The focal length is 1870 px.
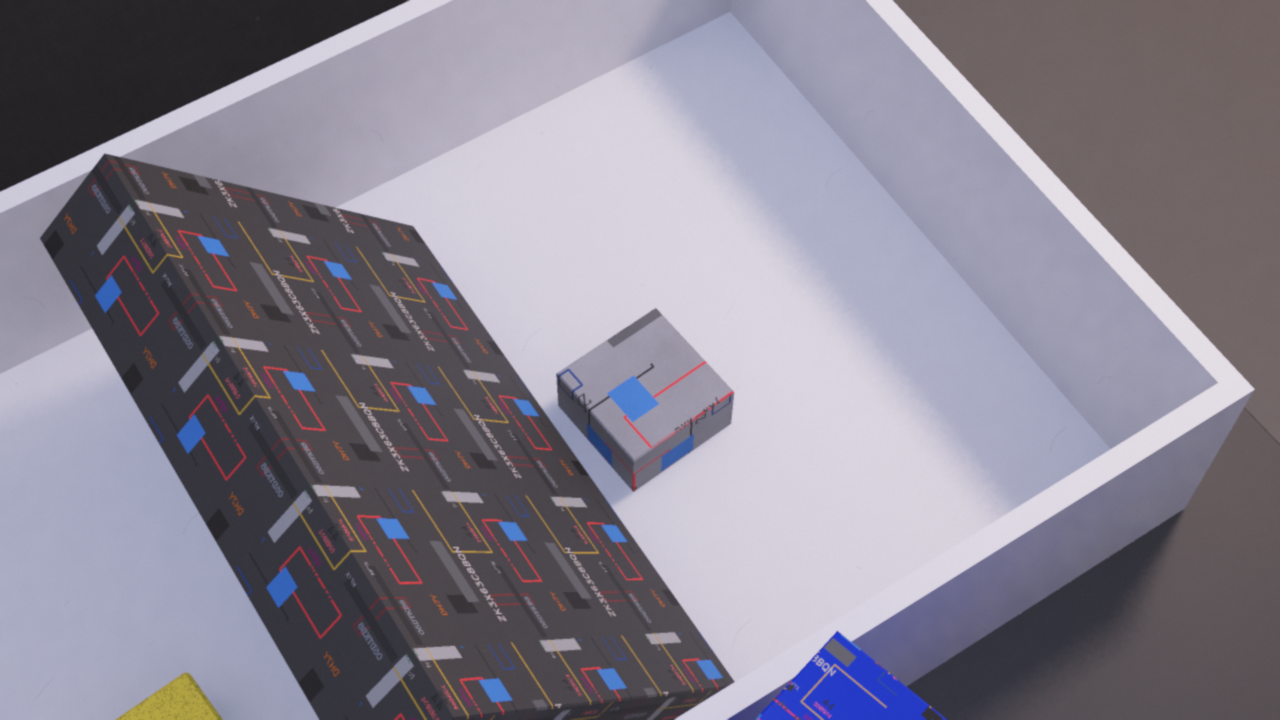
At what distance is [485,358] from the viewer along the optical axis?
3.004ft

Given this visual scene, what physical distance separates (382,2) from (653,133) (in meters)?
0.500

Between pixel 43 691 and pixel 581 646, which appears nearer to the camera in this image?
pixel 581 646

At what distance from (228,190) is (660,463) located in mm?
248

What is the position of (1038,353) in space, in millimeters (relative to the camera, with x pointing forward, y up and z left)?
(965, 3, -206)

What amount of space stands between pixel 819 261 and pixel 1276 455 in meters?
0.255

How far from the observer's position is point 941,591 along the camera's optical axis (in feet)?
2.590

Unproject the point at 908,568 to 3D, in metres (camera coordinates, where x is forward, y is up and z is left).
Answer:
(0.913, -0.102, -0.131)

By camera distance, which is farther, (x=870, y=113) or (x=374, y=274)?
(x=870, y=113)

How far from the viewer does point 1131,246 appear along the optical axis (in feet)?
6.775

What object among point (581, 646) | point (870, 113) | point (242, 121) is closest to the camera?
point (581, 646)

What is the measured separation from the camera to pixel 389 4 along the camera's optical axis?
58.29 inches

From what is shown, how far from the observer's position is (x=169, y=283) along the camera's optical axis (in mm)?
771

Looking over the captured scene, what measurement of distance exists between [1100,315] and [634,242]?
25.6 centimetres

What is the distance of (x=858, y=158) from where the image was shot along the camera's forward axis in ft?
3.409

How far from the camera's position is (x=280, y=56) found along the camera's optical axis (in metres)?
1.451

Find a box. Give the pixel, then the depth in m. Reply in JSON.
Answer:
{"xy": [371, 460], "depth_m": 0.766}

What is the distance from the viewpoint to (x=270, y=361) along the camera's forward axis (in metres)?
0.768
